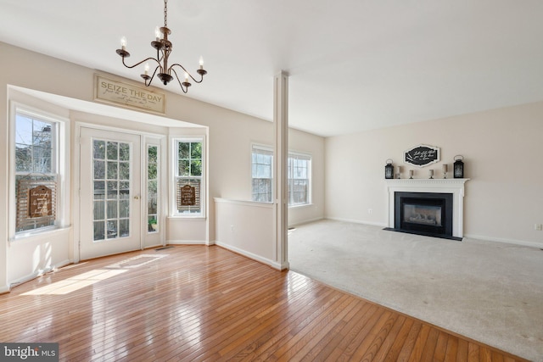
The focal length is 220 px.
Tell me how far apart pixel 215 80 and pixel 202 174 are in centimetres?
183

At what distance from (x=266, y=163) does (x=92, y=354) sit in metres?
4.54

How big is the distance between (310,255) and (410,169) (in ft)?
12.6

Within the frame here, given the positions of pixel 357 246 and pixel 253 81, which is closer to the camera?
pixel 253 81

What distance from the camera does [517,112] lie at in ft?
14.6

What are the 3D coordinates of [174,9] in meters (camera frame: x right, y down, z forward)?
(-0.87, -1.53, 2.01)

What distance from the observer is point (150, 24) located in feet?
7.20

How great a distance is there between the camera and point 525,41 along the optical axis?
7.93 ft

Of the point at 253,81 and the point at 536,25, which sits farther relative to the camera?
the point at 253,81

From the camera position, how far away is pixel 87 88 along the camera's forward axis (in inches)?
119

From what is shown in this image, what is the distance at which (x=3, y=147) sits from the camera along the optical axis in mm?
2461

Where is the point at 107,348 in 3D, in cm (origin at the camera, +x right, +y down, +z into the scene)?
(-124, 126, 169)

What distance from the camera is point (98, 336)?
5.96ft

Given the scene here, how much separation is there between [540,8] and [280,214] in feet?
10.5

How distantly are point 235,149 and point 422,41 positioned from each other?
3501 mm

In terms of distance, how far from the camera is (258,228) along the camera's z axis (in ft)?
11.6

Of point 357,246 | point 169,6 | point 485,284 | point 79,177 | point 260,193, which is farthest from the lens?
point 260,193

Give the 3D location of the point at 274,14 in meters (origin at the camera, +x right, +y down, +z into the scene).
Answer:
(0.03, -1.54, 2.08)

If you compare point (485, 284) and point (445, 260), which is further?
point (445, 260)

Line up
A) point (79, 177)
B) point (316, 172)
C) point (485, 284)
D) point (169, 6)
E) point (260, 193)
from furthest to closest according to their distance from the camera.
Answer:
point (316, 172), point (260, 193), point (79, 177), point (485, 284), point (169, 6)

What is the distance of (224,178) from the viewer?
4621mm

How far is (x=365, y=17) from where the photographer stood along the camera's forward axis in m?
2.11

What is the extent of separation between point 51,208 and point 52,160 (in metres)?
0.68
